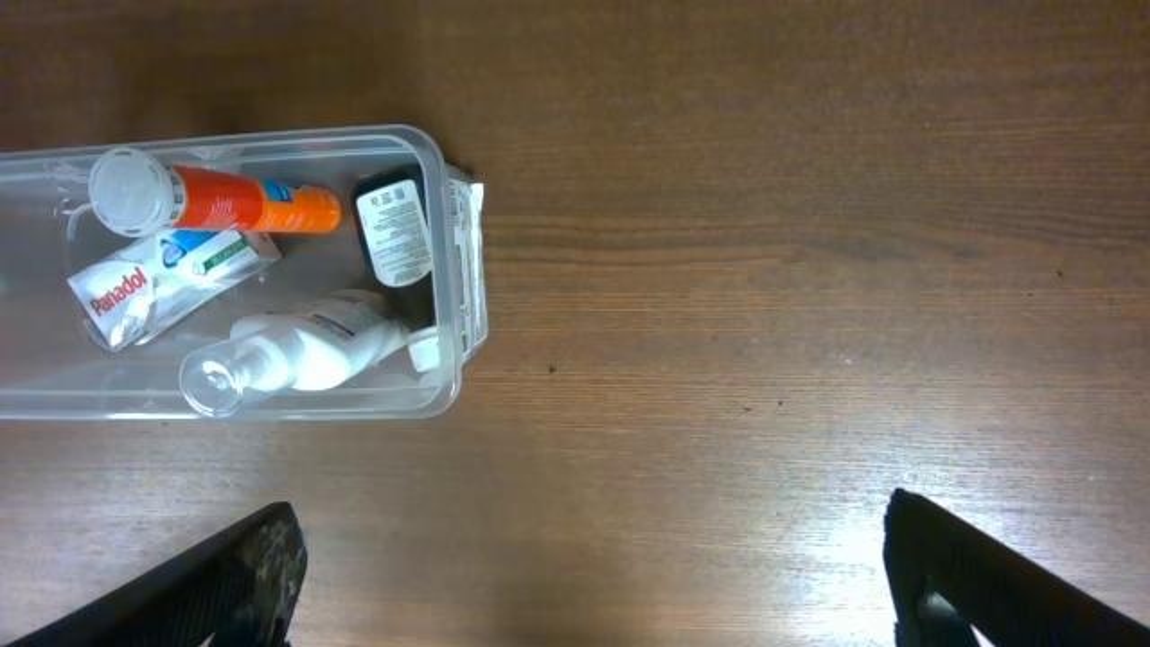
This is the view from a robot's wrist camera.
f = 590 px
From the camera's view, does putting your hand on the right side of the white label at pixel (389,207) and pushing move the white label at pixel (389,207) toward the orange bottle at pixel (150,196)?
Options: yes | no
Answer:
yes
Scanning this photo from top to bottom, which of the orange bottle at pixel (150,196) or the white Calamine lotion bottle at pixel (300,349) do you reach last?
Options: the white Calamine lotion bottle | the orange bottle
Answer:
the white Calamine lotion bottle
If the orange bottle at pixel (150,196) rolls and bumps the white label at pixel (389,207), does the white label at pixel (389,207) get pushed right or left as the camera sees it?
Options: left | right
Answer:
right
